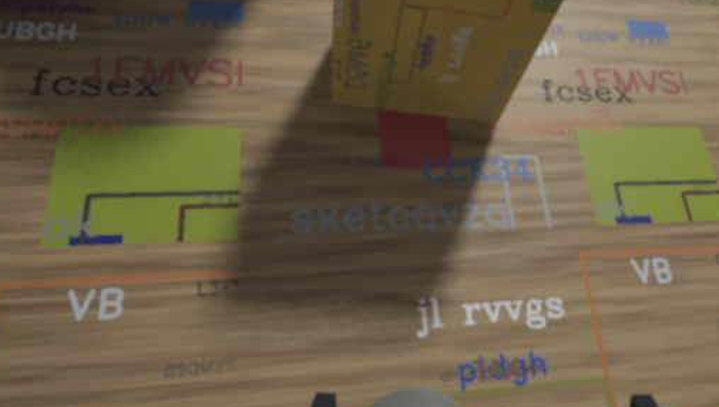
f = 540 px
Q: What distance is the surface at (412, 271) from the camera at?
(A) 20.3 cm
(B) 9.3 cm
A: A
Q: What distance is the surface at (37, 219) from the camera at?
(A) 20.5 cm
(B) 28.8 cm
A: A
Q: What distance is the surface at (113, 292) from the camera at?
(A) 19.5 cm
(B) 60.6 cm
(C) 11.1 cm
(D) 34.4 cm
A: A
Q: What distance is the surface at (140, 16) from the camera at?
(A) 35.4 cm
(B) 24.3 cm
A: B
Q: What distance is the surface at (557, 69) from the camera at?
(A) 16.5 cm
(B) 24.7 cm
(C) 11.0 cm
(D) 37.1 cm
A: B
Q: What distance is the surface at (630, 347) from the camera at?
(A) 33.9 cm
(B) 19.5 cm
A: B
